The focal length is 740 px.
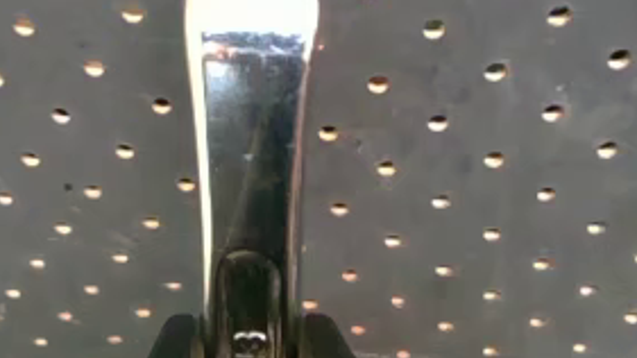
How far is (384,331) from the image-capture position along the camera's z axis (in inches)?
9.17

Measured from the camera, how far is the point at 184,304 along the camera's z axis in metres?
0.225

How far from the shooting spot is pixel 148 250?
0.210m

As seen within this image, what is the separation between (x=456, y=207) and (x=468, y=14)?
57 mm

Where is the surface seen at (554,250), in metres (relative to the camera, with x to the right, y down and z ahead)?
(0.062, 0.018, 0.207)

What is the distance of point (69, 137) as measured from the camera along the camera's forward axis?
7.12 inches

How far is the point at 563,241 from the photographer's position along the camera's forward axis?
205 millimetres

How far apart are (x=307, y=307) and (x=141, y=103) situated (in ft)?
0.279

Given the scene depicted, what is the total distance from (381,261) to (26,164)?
0.101m

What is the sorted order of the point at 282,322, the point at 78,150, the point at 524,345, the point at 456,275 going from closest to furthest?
the point at 282,322, the point at 78,150, the point at 456,275, the point at 524,345

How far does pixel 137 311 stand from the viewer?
22.9 centimetres

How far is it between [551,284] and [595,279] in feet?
0.037

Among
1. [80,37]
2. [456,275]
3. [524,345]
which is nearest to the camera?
[80,37]

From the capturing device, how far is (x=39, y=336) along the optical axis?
0.239 meters

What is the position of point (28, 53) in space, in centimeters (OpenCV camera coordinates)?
(-6.8, -2.9, 16.4)

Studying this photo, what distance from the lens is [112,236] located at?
8.12 inches

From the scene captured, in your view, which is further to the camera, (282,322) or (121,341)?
(121,341)

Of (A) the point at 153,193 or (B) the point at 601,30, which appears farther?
(A) the point at 153,193

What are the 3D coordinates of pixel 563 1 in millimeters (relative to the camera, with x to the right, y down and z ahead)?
(50, -37, 156)

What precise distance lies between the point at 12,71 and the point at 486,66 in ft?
0.361

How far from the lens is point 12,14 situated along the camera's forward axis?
0.513ft

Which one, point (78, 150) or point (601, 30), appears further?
point (78, 150)

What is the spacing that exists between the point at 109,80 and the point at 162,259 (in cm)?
6.3
